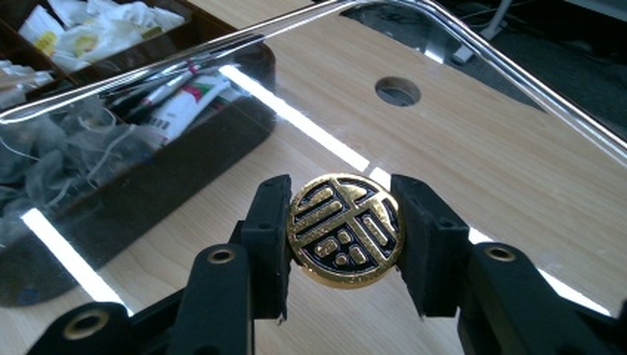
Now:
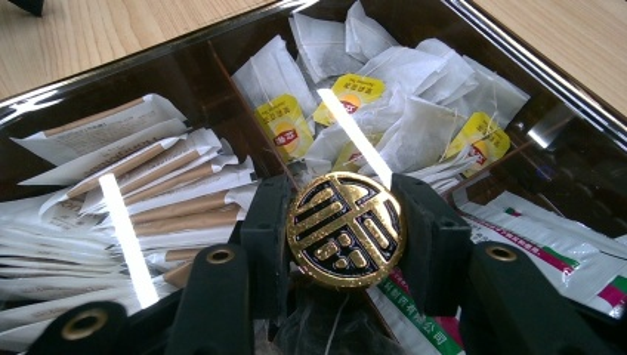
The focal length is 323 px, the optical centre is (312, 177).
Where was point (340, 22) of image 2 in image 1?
[86, 1]
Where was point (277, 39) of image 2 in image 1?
[38, 6]
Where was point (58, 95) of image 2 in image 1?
out of view
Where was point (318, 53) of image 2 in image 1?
[68, 13]
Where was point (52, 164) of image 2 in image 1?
out of view
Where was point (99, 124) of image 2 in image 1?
out of view
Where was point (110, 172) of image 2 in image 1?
out of view
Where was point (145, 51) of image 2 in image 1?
out of view
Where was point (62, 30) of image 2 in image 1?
out of view
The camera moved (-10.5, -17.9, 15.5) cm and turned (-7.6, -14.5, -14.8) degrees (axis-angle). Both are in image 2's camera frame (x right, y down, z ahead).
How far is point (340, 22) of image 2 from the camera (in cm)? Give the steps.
Same point in image 1: (86, 1)
Lens distortion: small
Corrected for the turn = (86, 1) rotated by (7.6, 14.5, 14.8) degrees = (230, -76)
Shift in x = 230 - 340 = -110 px
Pixels from centre = 230 - 312 = -82 px
Depth = (focal length × move right - pixels from centre × move ahead) / shift = (323 × (-10.5) - (-82) × 15.5) / (-110) = (-3391.5 - (-1271)) / (-110) = -2120.5 / (-110) = 19.3 cm
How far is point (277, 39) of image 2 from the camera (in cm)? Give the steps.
Same point in image 1: (38, 6)
Lens distortion: small
Corrected for the turn = (38, 6) rotated by (7.6, 14.5, 14.8) degrees = (190, -74)
Shift in y = -74 - 39 = -113 px
Pixels from centre = -74 - 177 = -251 px
Depth = (focal length × move down - pixels from centre × move ahead) / shift = (323 × (-17.9) - (-251) × 15.5) / (-113) = (-5781.7 - (-3890.5)) / (-113) = -1891.2 / (-113) = 16.7 cm
